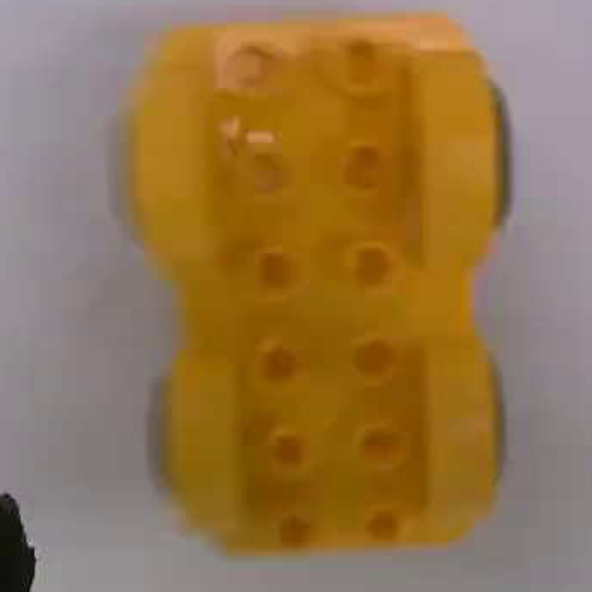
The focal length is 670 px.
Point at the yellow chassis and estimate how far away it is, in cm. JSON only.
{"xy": [322, 300], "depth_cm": 11.4}
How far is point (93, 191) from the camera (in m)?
0.132
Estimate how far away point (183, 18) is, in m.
0.125
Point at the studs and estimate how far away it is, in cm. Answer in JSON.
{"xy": [372, 358], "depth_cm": 11.7}
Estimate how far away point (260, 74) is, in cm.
10.4
